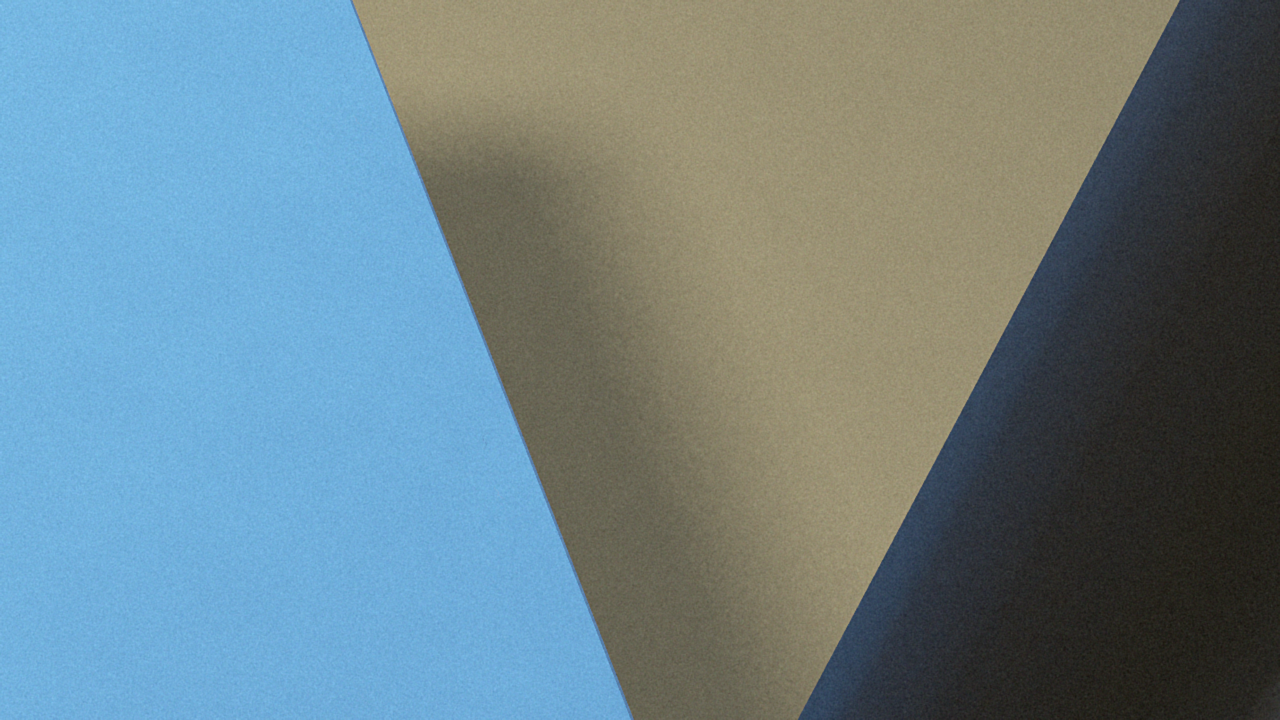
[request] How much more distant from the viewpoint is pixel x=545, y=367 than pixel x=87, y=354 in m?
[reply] 1.03m
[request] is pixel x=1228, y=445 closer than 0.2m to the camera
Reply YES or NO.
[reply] NO
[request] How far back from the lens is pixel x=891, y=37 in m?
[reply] 2.62m
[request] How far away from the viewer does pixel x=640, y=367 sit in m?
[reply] 2.31m
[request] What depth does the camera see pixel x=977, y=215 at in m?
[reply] 2.50m
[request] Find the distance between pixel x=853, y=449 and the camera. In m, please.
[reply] 2.31m
